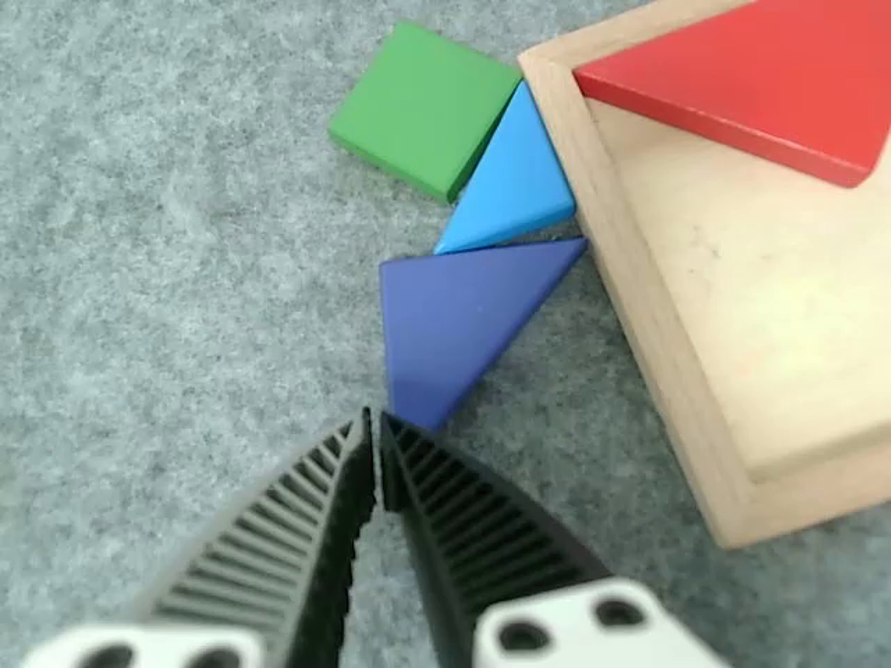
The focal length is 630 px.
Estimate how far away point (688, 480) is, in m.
0.133
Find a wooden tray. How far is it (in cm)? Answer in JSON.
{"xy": [643, 327], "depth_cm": 13.2}
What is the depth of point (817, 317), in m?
0.135
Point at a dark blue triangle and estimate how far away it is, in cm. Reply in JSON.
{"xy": [453, 320], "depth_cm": 13.8}
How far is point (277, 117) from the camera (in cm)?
16.6
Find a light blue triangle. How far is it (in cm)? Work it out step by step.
Position in the image: (518, 174)
Opposite edges: (478, 166), (573, 216)
Size in the image = sqrt((573 - 478)**2 + (216 - 166)**2) = 107 px
Actual size ~ 2.5 cm
Depth = focal length * actual size / size in the image = 630 * 2.5 / 107 = 14.7 cm
